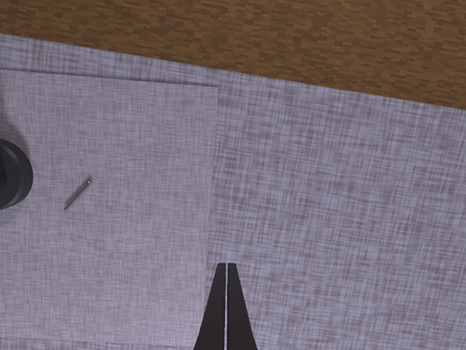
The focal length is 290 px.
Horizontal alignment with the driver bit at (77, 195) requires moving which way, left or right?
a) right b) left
b
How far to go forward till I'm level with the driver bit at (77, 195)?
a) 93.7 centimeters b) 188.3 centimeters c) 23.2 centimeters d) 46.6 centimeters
c
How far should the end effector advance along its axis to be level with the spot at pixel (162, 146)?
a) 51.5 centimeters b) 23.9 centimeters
b
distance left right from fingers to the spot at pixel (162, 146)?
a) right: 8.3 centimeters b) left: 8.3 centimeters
b
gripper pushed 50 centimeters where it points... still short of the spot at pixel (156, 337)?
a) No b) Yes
a
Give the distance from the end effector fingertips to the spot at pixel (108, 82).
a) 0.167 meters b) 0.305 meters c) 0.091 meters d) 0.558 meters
b
